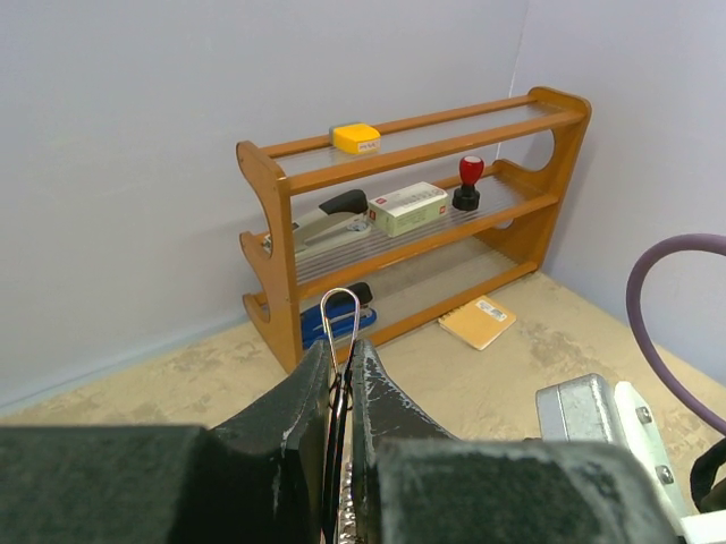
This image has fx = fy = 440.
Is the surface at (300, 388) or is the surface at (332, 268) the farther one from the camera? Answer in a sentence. The surface at (332, 268) is further.
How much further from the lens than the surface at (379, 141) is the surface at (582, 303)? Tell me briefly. Looks like 25.9 cm.
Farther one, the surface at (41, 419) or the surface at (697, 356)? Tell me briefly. Probably the surface at (697, 356).
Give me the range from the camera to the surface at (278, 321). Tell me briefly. Roughly 55.8 cm from the viewpoint.
